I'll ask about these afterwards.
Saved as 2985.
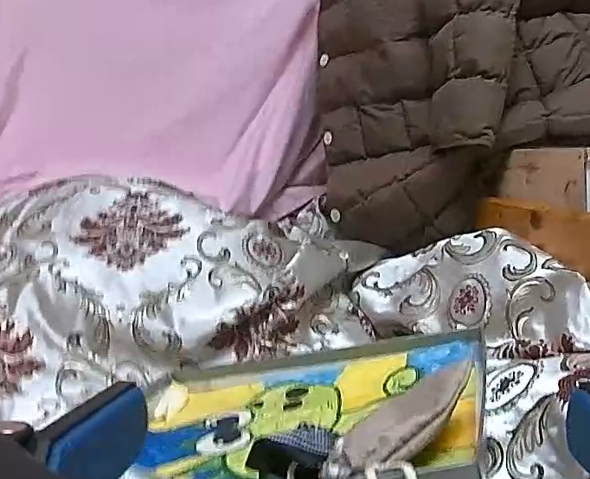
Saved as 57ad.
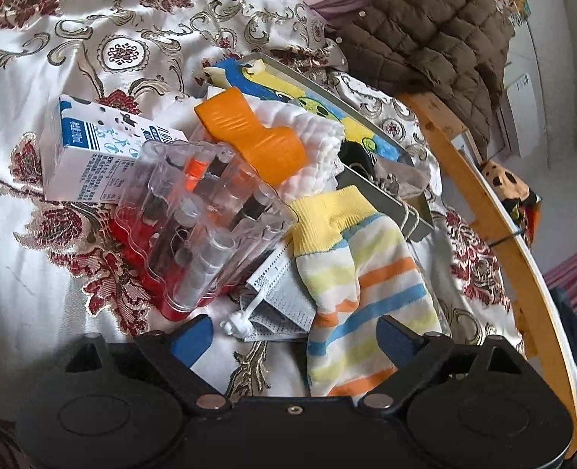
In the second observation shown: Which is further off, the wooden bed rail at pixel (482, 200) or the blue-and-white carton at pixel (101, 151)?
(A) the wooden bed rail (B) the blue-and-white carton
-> (A) the wooden bed rail
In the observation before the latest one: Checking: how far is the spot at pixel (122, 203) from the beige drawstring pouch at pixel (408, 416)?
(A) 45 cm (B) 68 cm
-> (B) 68 cm
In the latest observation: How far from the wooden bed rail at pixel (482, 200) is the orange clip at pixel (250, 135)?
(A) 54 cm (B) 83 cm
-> (A) 54 cm
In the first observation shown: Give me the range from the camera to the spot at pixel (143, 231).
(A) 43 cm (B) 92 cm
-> (B) 92 cm
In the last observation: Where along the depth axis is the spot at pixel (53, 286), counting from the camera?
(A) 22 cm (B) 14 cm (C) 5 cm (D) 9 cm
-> (D) 9 cm
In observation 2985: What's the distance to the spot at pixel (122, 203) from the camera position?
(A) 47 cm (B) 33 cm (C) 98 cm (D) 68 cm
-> (C) 98 cm
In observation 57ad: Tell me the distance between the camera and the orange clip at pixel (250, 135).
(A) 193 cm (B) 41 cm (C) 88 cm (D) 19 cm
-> (D) 19 cm
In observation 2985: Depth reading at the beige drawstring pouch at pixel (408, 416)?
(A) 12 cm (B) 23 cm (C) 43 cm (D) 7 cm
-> (C) 43 cm
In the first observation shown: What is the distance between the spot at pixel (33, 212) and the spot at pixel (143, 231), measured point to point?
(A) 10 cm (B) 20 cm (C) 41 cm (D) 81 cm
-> (B) 20 cm
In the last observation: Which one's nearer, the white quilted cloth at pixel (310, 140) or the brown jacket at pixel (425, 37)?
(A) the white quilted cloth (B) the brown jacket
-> (A) the white quilted cloth
